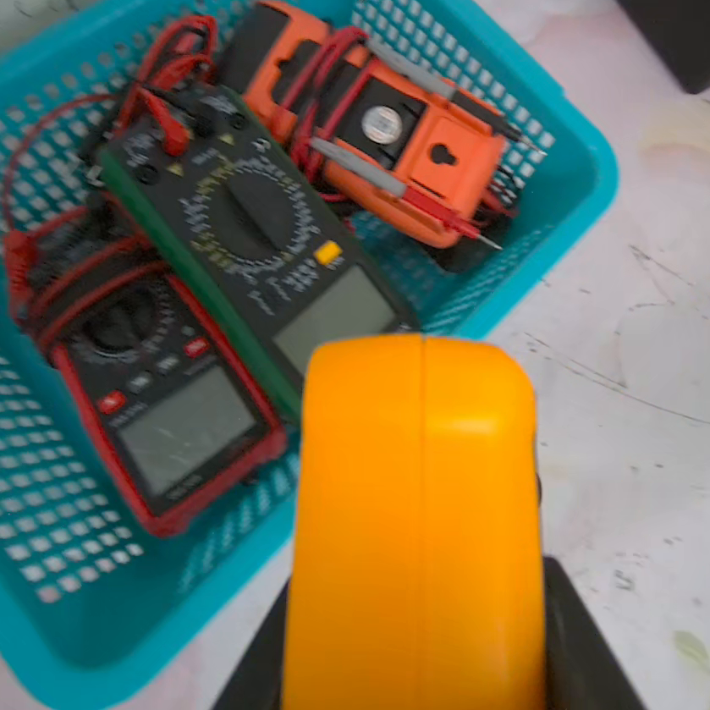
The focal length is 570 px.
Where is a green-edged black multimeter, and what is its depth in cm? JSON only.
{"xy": [272, 261], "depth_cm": 28.5}
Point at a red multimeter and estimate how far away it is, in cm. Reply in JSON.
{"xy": [176, 414], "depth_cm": 29.2}
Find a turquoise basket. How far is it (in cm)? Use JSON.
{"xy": [86, 597], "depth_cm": 24.5}
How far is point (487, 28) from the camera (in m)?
0.338
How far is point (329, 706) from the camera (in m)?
0.067
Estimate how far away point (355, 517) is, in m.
0.071
